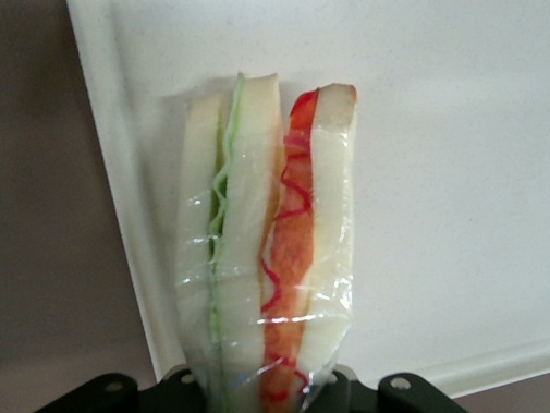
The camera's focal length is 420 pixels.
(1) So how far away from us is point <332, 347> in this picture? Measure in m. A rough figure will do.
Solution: 0.10 m
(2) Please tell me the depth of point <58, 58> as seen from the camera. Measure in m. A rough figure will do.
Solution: 0.14 m
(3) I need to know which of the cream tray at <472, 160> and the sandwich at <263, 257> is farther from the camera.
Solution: the cream tray
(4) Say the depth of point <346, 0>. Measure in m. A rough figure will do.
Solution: 0.15 m
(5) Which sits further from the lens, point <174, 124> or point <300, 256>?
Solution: point <174, 124>
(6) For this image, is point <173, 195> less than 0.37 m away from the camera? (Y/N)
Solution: Y
